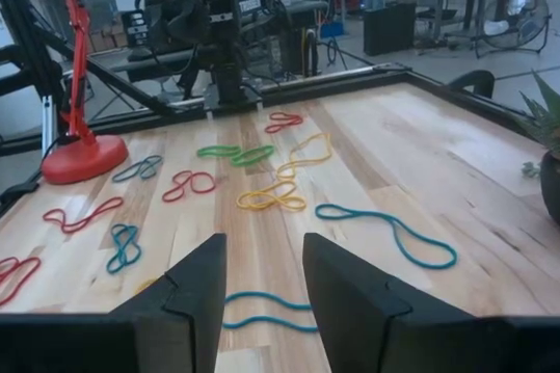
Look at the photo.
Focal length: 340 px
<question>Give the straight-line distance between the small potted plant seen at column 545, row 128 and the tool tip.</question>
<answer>30.7 cm, roughly.</answer>
